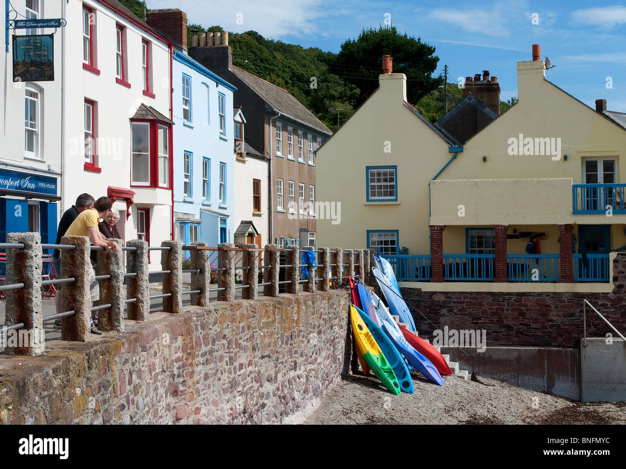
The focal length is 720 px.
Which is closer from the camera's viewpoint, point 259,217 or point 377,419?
point 377,419

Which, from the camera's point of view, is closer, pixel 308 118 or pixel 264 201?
pixel 264 201

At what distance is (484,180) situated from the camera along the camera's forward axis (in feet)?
77.0

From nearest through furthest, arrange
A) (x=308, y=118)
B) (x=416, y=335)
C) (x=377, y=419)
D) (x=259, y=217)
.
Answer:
(x=377, y=419), (x=416, y=335), (x=259, y=217), (x=308, y=118)

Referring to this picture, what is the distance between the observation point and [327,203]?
88.7 ft

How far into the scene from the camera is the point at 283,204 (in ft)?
127

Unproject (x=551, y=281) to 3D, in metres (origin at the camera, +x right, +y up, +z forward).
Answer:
(7.53, -1.49, 22.86)

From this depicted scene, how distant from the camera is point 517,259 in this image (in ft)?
76.9

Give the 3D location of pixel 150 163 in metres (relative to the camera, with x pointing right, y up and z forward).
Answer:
(-5.38, 2.36, 23.98)

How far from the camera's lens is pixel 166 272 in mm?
8909

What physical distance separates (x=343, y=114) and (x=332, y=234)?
1025 inches

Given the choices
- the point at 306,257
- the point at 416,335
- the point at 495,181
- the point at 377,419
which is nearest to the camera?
the point at 377,419

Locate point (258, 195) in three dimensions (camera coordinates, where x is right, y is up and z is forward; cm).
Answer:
(-273, 194, 3619)

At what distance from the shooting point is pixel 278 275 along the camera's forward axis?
1314cm

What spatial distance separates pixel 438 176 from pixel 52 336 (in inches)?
787

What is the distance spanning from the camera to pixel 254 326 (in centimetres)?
1126

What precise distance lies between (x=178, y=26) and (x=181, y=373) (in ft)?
77.0

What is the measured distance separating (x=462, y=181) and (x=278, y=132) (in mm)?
16434

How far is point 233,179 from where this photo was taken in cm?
3319

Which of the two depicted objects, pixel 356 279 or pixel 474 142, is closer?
pixel 356 279

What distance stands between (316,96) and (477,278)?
33.2 metres

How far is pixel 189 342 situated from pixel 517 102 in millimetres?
19140

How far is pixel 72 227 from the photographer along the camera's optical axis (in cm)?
747
